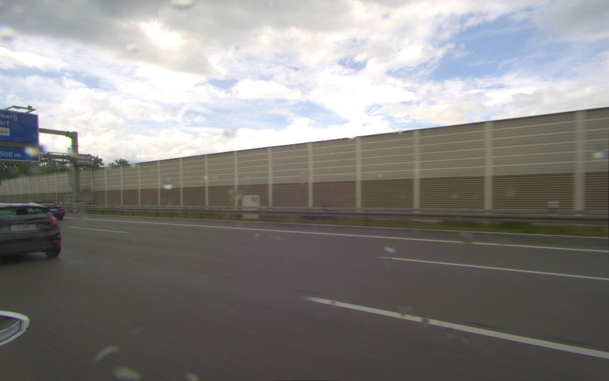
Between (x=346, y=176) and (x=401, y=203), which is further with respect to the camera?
(x=346, y=176)

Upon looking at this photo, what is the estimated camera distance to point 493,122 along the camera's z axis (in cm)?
1784

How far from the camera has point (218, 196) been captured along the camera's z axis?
29.9 meters

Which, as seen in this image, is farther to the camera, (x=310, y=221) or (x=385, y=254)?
(x=310, y=221)

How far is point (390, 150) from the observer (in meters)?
21.1

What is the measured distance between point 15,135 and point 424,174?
43.7 m

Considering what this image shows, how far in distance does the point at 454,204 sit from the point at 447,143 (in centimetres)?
359

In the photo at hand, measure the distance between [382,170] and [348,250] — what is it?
13267 millimetres

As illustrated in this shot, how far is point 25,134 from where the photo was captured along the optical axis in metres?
36.1

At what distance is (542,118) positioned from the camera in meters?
16.7

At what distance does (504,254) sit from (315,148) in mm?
17261

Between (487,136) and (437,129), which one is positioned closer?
(487,136)

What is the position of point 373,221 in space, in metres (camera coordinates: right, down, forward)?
(4.43, 1.57, 20.15)

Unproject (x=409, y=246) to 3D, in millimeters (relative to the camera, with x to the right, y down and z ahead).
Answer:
(3262, 1507, 9743)

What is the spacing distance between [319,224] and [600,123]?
49.6 feet

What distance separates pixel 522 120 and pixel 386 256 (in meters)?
14.4

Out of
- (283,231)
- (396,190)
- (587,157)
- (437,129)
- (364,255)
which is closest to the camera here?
(364,255)

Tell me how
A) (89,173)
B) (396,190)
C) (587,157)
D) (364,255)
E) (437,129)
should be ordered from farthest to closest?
(89,173) → (396,190) → (437,129) → (587,157) → (364,255)

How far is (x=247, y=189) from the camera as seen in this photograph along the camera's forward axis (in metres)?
27.9

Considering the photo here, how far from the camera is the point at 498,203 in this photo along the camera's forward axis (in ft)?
58.1

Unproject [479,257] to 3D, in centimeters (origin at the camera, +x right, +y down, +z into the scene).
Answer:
(449, 151, 802)

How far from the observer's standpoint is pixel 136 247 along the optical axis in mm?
9955

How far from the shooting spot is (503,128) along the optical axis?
1764 centimetres
